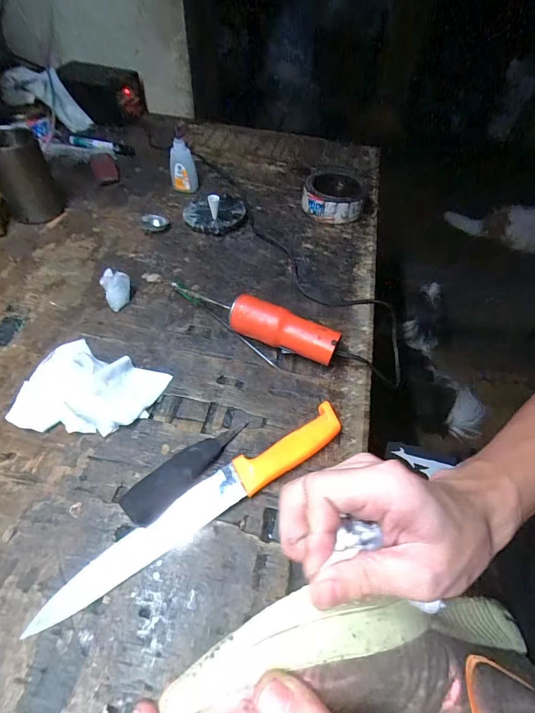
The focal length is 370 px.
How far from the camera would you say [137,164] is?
0.710 m

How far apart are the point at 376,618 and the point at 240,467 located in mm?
174

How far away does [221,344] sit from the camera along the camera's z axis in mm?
441

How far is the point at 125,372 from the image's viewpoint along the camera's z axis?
0.398 m

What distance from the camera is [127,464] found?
1.137ft

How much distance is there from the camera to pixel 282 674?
0.162 metres

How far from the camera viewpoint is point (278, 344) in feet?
1.387

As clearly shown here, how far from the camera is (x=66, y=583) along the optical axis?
28.5 centimetres

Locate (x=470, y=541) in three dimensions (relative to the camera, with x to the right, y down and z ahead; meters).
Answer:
(0.104, 0.095, 0.190)

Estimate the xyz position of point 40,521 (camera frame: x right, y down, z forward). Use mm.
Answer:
(-191, 139, 311)

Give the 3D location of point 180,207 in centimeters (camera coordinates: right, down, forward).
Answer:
(-14.5, -25.0, 62.1)

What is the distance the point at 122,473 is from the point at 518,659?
13.62 inches

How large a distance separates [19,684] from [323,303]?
450 mm

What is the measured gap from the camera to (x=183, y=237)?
57.1cm

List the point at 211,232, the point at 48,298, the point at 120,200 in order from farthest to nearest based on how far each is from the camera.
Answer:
the point at 120,200 → the point at 211,232 → the point at 48,298

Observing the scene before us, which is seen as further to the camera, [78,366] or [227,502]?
[78,366]

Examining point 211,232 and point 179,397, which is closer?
point 179,397

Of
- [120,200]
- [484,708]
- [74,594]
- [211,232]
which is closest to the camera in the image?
[484,708]

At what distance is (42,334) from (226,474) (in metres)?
0.284

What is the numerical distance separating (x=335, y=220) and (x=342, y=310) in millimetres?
207

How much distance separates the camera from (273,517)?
12.76 inches

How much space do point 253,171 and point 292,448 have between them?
22.45 inches
